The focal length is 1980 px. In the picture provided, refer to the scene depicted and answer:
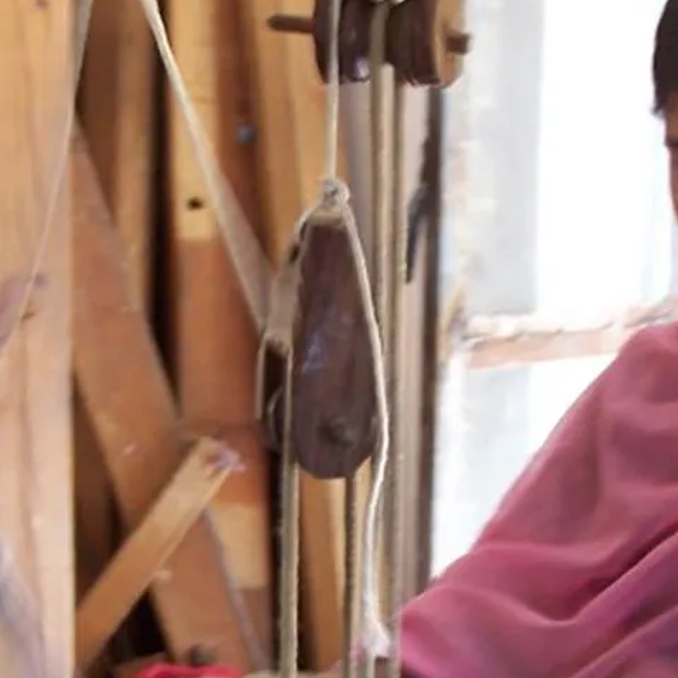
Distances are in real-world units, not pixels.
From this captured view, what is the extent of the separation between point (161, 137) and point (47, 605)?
1.18 meters

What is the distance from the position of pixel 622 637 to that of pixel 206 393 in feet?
5.79

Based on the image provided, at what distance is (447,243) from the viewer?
278 cm

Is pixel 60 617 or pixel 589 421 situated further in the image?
pixel 60 617

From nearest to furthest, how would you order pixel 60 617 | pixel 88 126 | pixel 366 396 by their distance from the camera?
pixel 366 396 → pixel 60 617 → pixel 88 126

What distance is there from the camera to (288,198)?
285cm

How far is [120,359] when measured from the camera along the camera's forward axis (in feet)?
9.24

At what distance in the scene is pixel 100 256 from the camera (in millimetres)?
2776

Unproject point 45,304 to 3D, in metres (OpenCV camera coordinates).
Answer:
(-0.26, -0.03, 1.76)

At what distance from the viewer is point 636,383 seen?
53.0 inches

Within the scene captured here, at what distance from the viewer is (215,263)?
2.91 meters

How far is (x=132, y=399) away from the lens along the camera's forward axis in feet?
9.28

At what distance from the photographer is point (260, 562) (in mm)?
2953

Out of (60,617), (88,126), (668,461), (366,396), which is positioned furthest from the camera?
(88,126)

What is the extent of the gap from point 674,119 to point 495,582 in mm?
361

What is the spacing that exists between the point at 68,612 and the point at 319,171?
1.05 meters

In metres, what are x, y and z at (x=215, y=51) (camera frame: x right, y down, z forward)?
(-0.18, -0.41, 2.87)

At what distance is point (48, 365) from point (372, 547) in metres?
1.04

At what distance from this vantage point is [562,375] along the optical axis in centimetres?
305

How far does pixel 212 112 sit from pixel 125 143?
0.13m

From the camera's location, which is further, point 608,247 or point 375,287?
point 608,247

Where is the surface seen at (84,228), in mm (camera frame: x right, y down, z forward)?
(-346, -150, 2718)

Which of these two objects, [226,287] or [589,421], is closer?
[589,421]
